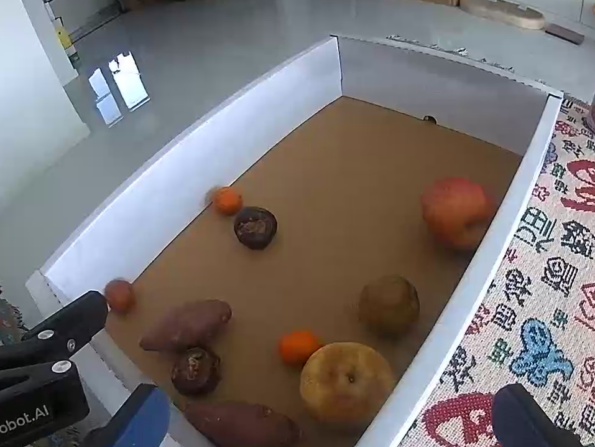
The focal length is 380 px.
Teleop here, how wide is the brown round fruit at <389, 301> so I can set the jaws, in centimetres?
Approx. 4.7 cm

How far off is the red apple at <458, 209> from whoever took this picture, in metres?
Approx. 0.305 m

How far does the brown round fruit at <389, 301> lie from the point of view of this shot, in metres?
Approx. 0.289 m

